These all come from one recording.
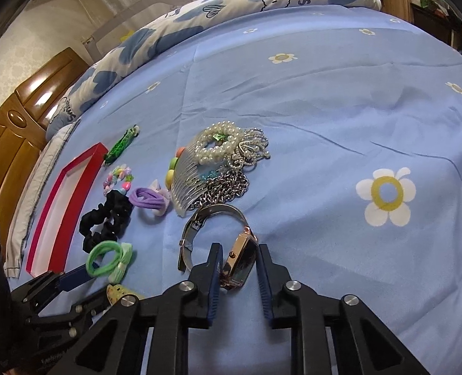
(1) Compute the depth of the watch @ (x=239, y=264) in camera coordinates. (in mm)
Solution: 115
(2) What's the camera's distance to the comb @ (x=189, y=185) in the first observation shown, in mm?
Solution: 169
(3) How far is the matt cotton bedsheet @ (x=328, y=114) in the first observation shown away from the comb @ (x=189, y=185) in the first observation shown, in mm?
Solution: 153
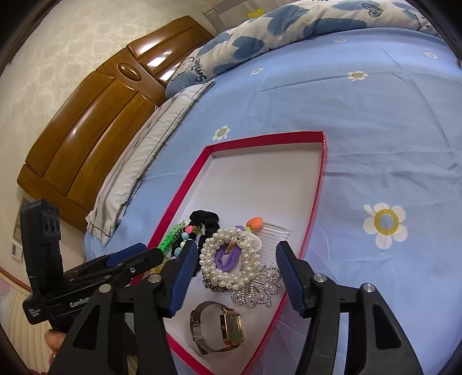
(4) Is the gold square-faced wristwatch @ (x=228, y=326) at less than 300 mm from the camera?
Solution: Yes
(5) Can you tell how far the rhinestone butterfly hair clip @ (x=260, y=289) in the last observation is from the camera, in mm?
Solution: 140
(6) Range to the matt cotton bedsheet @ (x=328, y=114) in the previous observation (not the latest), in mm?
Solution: 171
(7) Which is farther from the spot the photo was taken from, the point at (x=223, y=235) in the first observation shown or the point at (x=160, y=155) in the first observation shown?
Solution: point at (x=160, y=155) in the first observation shown
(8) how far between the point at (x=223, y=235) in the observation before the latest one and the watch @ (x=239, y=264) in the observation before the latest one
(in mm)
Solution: 30
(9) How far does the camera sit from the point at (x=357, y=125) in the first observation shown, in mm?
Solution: 150
